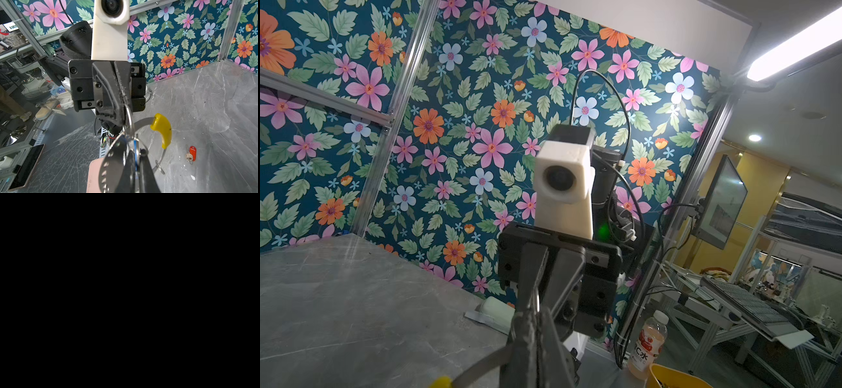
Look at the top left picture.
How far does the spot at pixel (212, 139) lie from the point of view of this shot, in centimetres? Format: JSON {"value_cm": 38.0}
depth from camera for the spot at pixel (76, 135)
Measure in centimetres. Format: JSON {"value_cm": 57.4}
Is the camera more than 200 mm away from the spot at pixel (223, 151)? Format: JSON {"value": true}
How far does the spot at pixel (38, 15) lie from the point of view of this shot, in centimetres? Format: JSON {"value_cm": 48.9}
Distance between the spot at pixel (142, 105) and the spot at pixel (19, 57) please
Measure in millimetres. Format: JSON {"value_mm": 817}
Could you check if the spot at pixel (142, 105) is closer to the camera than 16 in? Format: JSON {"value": true}
